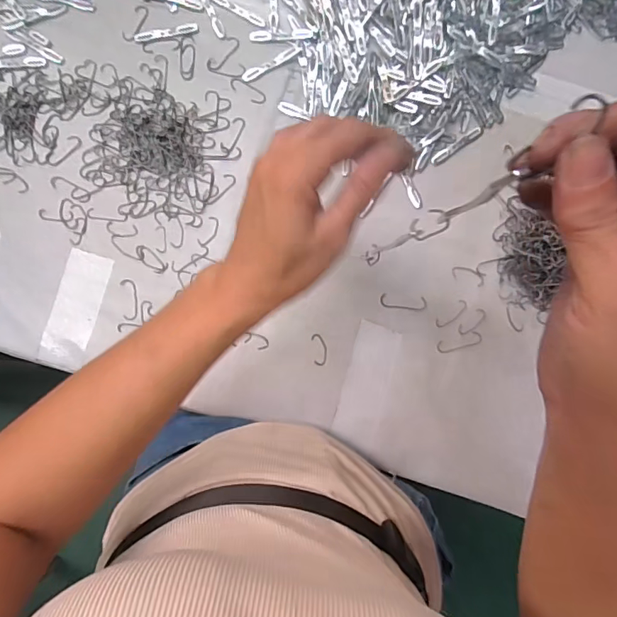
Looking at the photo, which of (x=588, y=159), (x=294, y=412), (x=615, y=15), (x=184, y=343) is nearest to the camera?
(x=588, y=159)

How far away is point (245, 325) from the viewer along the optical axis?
26.0 cm

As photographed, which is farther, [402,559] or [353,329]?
[353,329]

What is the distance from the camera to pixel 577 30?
0.529 meters

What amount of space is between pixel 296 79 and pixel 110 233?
26.0 centimetres

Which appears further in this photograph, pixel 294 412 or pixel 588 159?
pixel 294 412

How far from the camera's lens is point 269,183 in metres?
0.234

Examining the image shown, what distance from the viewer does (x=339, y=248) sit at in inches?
9.73

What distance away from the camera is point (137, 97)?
0.500m

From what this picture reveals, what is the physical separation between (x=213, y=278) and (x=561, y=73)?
1.611 ft

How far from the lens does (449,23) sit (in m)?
0.507

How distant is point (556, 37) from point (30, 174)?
59.9 centimetres

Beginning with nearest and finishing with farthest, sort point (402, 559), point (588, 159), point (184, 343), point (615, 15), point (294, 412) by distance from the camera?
1. point (588, 159)
2. point (184, 343)
3. point (402, 559)
4. point (294, 412)
5. point (615, 15)

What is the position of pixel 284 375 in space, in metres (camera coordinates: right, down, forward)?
(-0.025, 0.069, 0.478)

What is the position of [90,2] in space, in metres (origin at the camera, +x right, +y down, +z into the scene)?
(-0.238, -0.334, 0.507)

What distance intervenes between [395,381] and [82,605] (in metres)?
0.352

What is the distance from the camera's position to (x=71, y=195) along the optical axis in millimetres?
488

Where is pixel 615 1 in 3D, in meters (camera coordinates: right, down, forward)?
(0.350, -0.349, 0.529)

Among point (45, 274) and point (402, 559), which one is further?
point (45, 274)

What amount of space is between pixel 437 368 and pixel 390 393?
2.22 inches

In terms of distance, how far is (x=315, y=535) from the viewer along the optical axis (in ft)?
0.933

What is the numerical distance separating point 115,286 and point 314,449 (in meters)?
0.263

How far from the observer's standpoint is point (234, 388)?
473 millimetres
